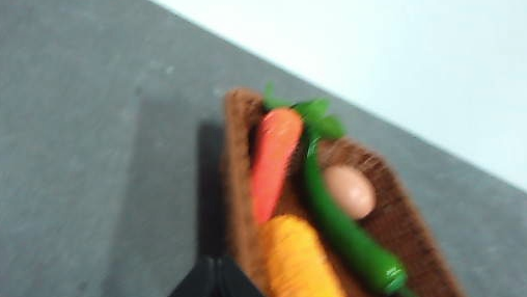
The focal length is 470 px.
A ruler laid along the egg would read about 56 millimetres.
The distance from the corn seen at (310, 280) to the green pepper seen at (342, 227) is 150 millimetres.
Of the egg and the corn, the more remote from the camera is the egg.
The photo places the carrot at a depth of 386 millimetres.
